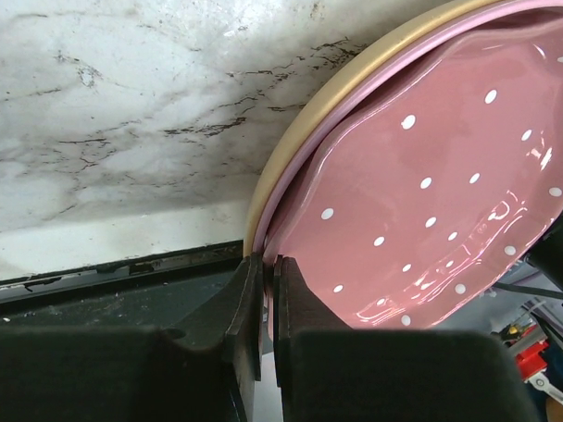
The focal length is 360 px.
The camera is separated from point <364, 266> by 0.184 m.
The distance from the camera to point <372, 234> is 0.171 m.
When point <530, 175> and point <319, 11> are compared by distance to the camera, the closer is point <319, 11>.
